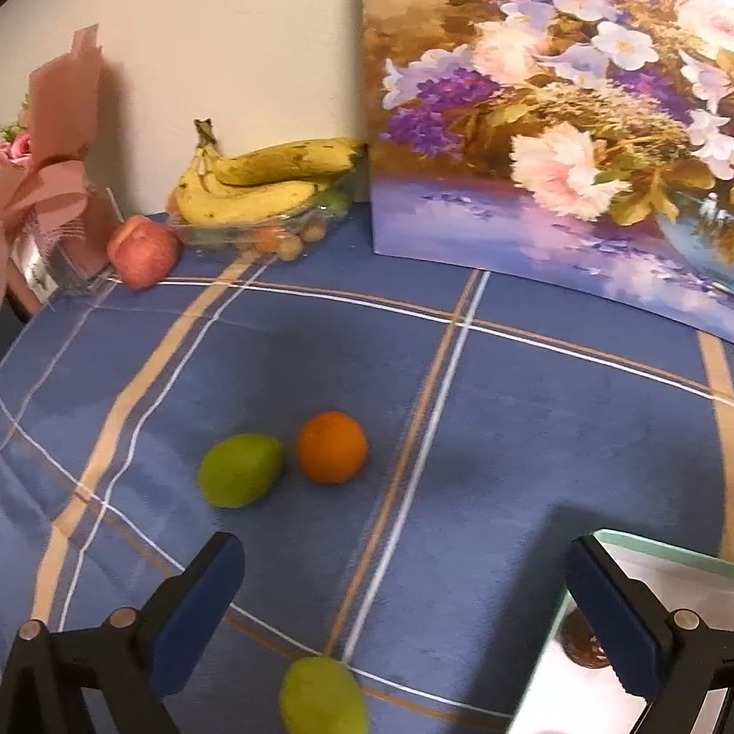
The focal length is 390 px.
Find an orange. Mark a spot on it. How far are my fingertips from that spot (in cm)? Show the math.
Where the fingertips would meet: pixel (399, 522), depth ≈ 13.1 cm
Orange: pixel (333, 449), depth ≈ 19.6 cm
Ahead = object depth − fingertip depth = 19.6 − 13.1 = 6.5 cm
Right of the fingertips ≈ -3.4 cm
Down from the fingertips ≈ -2.0 cm
Distance = √(ahead² + right² + down²) = √(6.5² + (-3.4)² + (-2.0)²) = 7.6 cm
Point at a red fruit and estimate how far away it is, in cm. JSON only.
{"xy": [144, 247], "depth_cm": 31.2}
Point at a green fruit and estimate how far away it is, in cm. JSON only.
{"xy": [322, 707], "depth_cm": 12.5}
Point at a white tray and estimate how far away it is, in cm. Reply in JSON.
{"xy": [574, 716], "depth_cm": 13.4}
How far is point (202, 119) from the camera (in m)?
0.310
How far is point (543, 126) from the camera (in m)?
0.195
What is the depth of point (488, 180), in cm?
24.0
